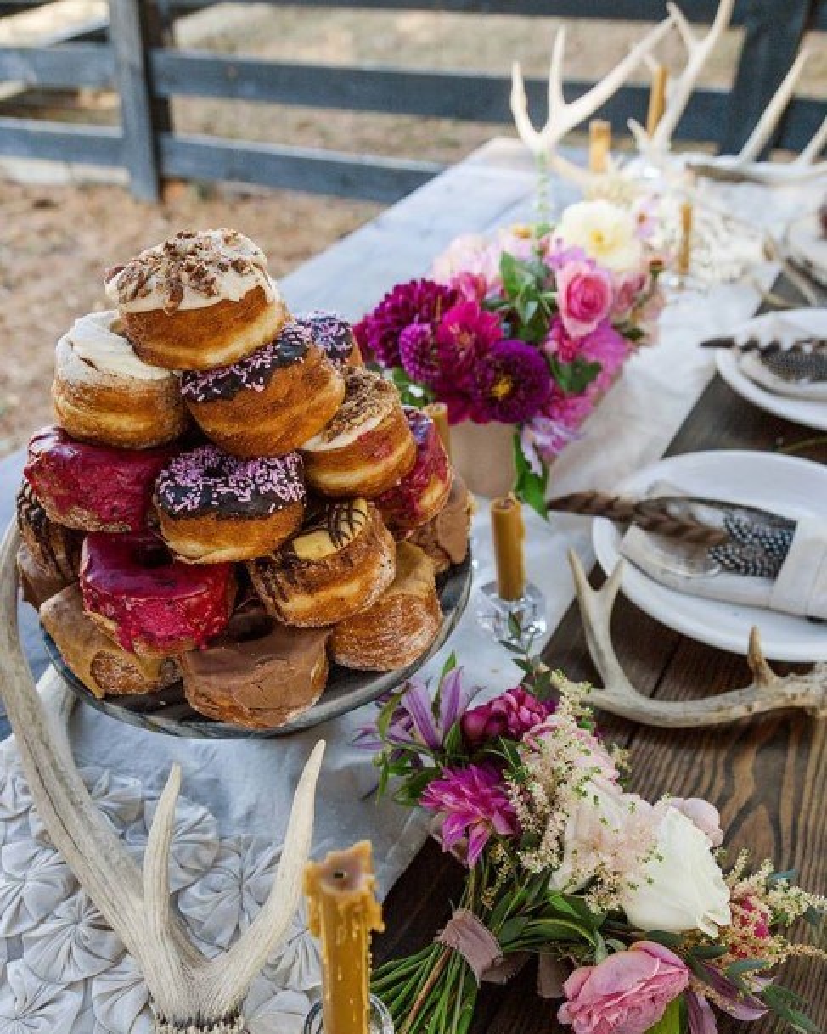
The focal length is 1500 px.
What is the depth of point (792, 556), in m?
1.038
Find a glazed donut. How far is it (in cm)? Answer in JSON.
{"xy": [197, 301], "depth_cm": 81.0}
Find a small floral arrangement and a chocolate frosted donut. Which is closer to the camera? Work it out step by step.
Small floral arrangement: pixel (525, 326), depth: about 115.5 cm
Chocolate frosted donut: pixel (267, 396), depth: about 81.9 cm
Comparison: 81.9 < 115.5
Closer: chocolate frosted donut
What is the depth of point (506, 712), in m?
0.870
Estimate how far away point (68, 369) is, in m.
0.837
